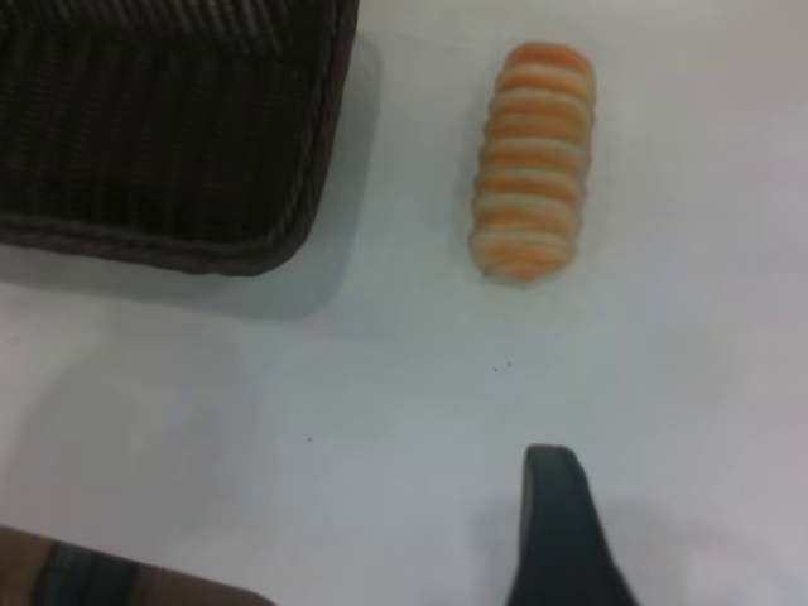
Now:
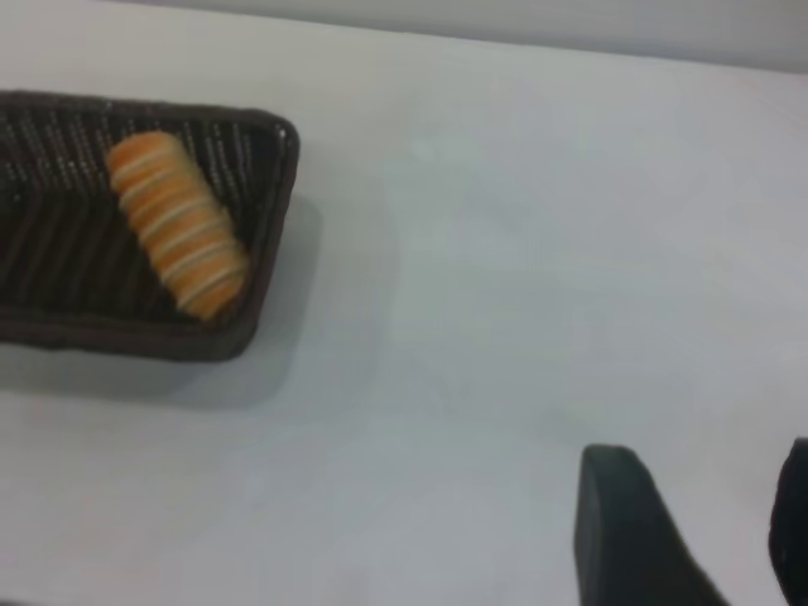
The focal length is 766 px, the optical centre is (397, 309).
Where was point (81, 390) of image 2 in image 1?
[104, 285]
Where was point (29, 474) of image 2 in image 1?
[55, 385]
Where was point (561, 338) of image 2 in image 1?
[682, 237]
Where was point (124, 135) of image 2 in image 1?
out of view
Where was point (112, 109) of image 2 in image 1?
out of view
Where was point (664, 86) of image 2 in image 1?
out of view
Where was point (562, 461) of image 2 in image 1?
[673, 395]
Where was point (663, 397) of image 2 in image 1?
[805, 318]
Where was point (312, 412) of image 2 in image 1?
[375, 322]
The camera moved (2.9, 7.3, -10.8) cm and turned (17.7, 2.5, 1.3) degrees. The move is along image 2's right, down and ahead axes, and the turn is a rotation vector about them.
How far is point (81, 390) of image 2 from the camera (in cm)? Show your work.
Match in image 1: (104, 285)
Lens distortion: small
Corrected for the turn = (104, 285) rotated by (-17.7, -2.5, -1.3) degrees = (54, 537)
Shift in y = 537 − 390 = 147 px
Pixels from centre = 537 − 309 = 228 px
Depth = (focal length × move down − pixels from centre × move ahead) ÷ shift = (766 × 7.3 − 228 × (-10.8)) ÷ 147 = (5591.8 − (-2462.4)) ÷ 147 = 8054.2 ÷ 147 = 54.8 cm
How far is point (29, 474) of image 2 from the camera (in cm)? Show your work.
Match in image 1: (55, 385)
Lens distortion: small
Corrected for the turn = (55, 385) rotated by (-17.7, -2.5, -1.3) degrees = (-13, 654)
Shift in y = 654 − 474 = 180 px
Pixels from centre = 654 − 309 = 345 px
Depth = (focal length × move down − pixels from centre × move ahead) ÷ shift = (766 × 7.3 − 345 × (-10.8)) ÷ 180 = (5591.8 − (-3726)) ÷ 180 = 9317.8 ÷ 180 = 51.8 cm
